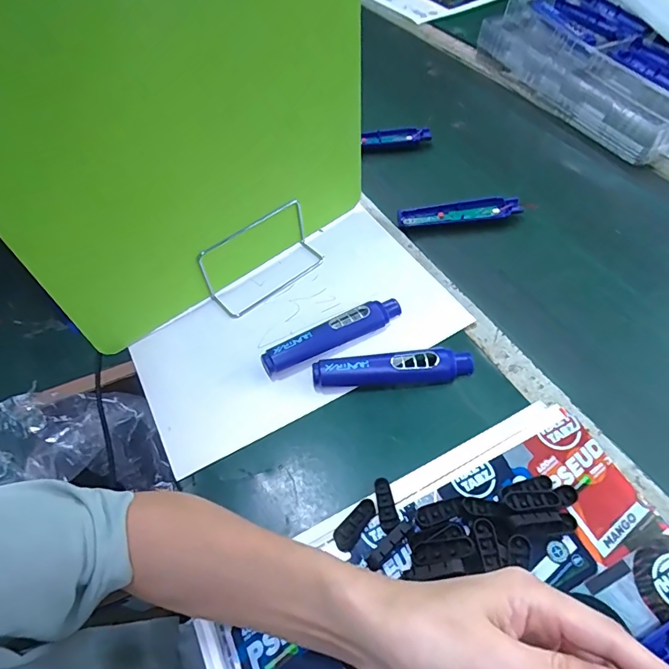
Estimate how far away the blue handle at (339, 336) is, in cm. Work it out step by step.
Endpoints: (262, 365), (399, 303)
True size ~ 17.2 cm
Size in the image = sqrt((399 - 262)**2 + (365 - 303)**2) = 150 px
Focal length ~ 450 px
Depth = focal length * true size / size in the image = 450 * 17.2 / 150 = 51.6 cm
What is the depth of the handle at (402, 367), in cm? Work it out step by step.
Endpoints: (313, 379), (474, 362)
True size ~ 17.4 cm
Size in the image = sqrt((474 - 313)**2 + (379 - 362)**2) = 162 px
Depth = focal length * true size / size in the image = 450 * 17.4 / 162 = 48.3 cm
